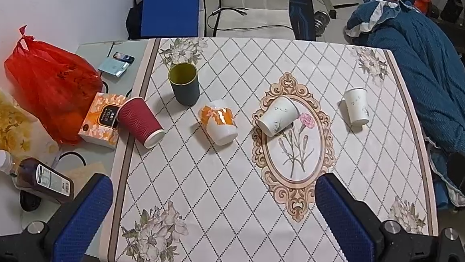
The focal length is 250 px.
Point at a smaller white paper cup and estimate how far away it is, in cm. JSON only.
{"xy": [281, 113], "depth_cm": 56.7}
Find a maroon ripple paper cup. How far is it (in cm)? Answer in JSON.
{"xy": [135, 115], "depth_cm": 57.0}
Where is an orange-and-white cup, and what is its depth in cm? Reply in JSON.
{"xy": [216, 117], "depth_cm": 56.2}
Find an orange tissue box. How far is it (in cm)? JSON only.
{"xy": [99, 129], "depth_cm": 57.5}
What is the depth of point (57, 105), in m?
0.542
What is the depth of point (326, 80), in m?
0.688
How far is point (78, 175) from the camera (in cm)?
56.6
